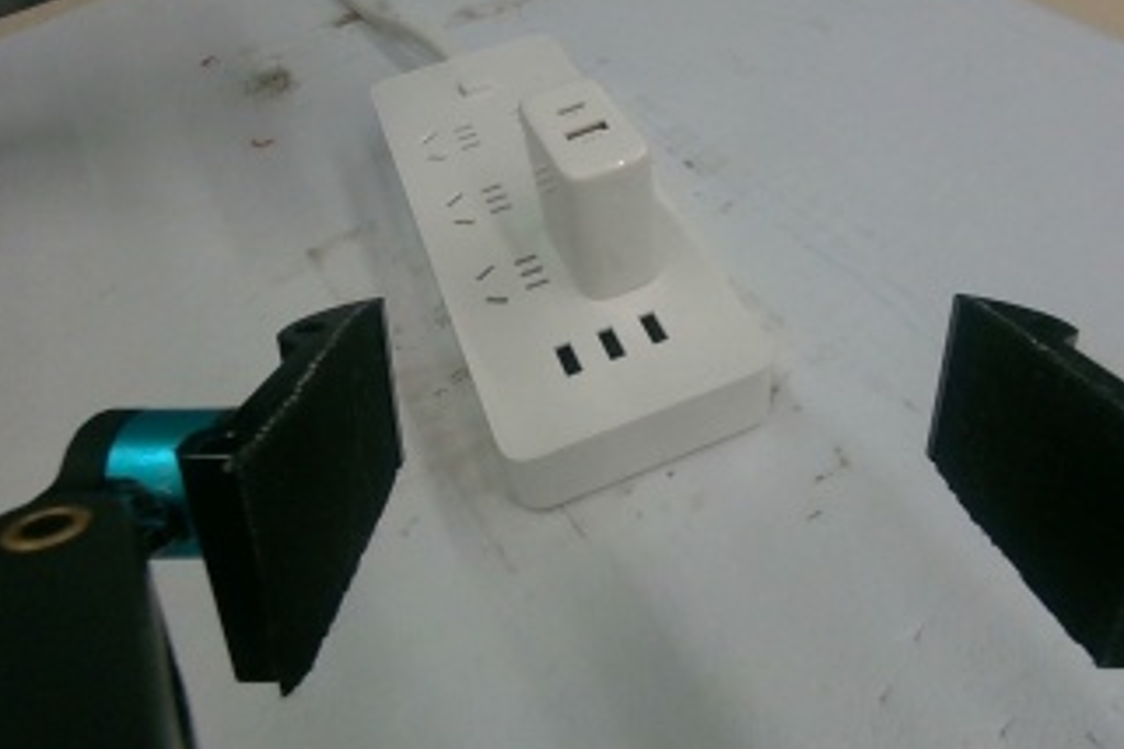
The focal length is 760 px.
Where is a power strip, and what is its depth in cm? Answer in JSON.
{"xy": [607, 330], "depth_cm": 23.5}
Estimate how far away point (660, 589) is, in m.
0.215
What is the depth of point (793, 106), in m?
0.343
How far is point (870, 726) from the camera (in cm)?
18.8
